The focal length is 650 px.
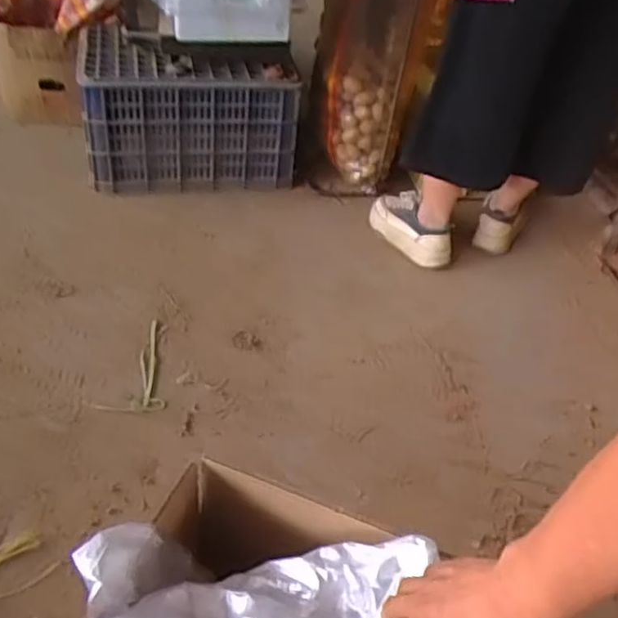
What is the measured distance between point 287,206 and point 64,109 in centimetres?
73.0

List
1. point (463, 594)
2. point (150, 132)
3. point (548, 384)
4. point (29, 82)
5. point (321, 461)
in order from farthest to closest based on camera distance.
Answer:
point (29, 82) → point (150, 132) → point (548, 384) → point (321, 461) → point (463, 594)

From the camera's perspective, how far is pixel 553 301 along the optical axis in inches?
58.81

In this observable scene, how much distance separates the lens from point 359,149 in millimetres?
1647

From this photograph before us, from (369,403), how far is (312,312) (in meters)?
0.237

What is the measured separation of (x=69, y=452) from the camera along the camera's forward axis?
106.6cm

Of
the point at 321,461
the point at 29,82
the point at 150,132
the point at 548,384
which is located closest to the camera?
the point at 321,461

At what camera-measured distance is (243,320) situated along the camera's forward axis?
133.2 cm

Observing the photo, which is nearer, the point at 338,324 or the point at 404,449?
the point at 404,449

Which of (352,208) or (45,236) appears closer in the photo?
(45,236)

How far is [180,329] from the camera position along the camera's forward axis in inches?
50.62

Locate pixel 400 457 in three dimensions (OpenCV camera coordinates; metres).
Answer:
(0.160, 0.258, 1.131)

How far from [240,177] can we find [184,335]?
52.6 centimetres

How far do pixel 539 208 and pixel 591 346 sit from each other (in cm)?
38.4

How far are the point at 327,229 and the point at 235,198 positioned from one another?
10.01 inches

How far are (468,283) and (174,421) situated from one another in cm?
74.6

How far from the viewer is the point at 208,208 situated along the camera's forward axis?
157.1 cm

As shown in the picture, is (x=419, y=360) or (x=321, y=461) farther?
(x=419, y=360)

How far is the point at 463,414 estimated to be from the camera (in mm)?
1226

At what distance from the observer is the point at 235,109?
1.499 metres

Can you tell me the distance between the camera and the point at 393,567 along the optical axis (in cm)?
66.6

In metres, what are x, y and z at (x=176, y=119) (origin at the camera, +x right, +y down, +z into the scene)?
(-0.307, -0.437, 1.504)

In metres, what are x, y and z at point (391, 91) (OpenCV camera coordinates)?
(0.199, -0.525, 1.575)
